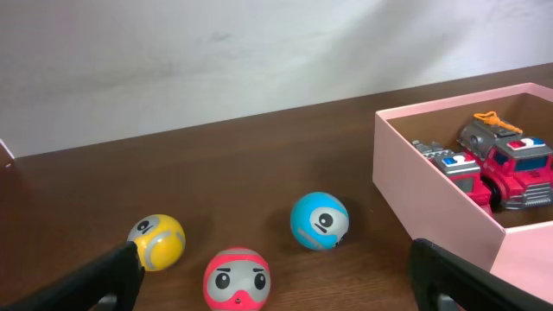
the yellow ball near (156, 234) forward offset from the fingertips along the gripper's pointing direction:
143 millimeters.
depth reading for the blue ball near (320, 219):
263 millimeters.
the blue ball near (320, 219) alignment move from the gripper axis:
40 millimeters to the right, then 97 millimeters down.
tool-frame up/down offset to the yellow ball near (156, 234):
119 millimeters down.
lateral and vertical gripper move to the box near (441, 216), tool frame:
132 millimeters to the right, then 70 millimeters down.
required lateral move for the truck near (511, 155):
Right.
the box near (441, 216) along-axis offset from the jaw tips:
110 millimeters.
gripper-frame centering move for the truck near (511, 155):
230 millimeters to the right, then 47 millimeters down.
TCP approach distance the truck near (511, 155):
174 millimeters.
